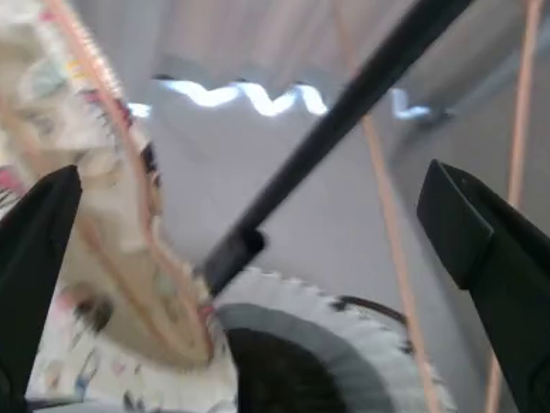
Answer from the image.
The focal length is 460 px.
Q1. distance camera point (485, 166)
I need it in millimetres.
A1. 1323

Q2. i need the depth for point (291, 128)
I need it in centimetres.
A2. 146.2

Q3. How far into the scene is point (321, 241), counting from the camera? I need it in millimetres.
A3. 1375

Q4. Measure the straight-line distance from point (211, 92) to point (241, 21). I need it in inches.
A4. 11.0

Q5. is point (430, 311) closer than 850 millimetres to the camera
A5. Nope.

